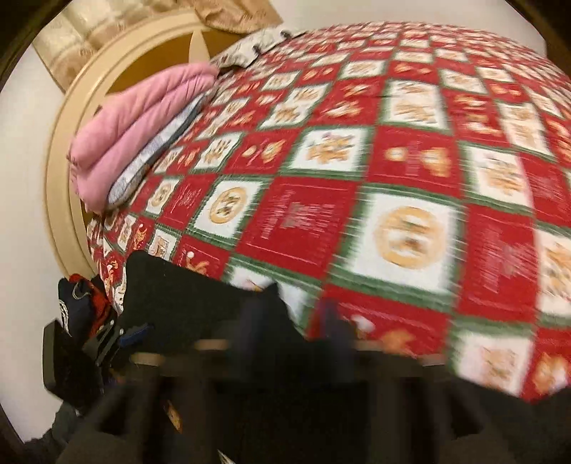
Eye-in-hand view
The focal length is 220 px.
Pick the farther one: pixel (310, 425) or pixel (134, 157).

Pixel (134, 157).

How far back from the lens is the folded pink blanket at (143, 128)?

42.0 cm.

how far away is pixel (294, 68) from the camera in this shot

41.6 cm.

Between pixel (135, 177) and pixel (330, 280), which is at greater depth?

Pixel (135, 177).

